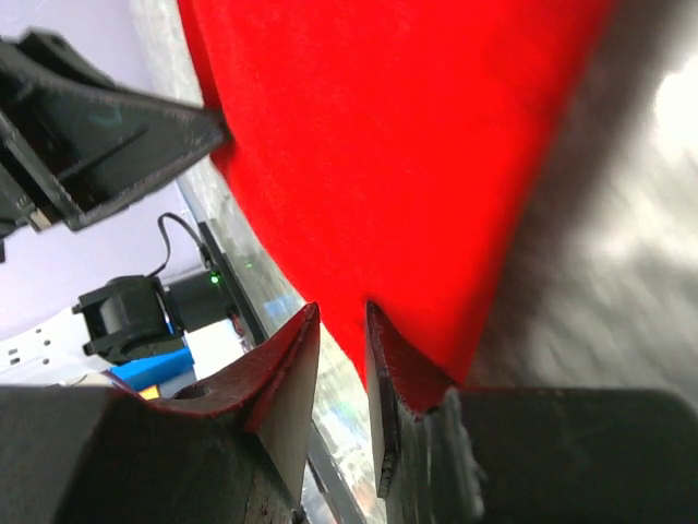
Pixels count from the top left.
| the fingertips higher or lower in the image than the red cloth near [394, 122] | Lower. |
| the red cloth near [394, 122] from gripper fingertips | 7.3 centimeters. |
